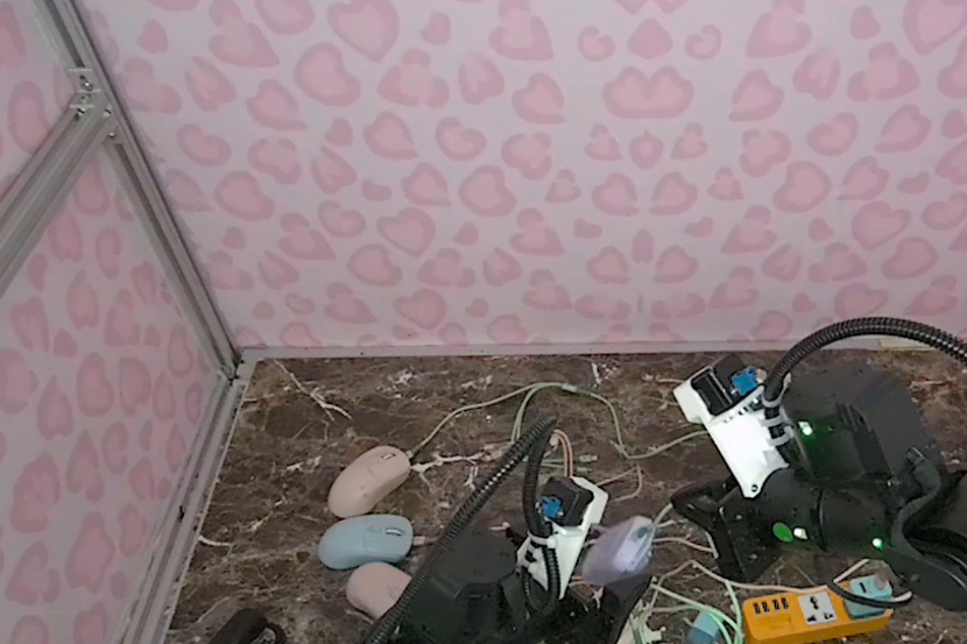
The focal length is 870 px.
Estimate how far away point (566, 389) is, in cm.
119.0
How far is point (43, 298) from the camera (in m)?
0.90
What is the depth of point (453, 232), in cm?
112.5
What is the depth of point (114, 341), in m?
1.02
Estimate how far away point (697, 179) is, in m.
1.07
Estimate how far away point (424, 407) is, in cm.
118.2
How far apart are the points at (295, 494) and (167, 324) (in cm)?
29.5
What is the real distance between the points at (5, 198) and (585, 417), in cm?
67.3
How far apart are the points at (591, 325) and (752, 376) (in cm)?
68.7
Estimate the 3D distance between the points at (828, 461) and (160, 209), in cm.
90.6
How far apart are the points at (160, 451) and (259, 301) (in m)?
0.25
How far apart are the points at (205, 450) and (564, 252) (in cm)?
56.0
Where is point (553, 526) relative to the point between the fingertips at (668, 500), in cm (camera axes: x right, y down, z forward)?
-8.9, 1.7, -3.8
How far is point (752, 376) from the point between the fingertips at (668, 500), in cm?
15.5
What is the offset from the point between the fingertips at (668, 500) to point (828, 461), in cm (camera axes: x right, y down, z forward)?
8.2, -3.8, -17.3
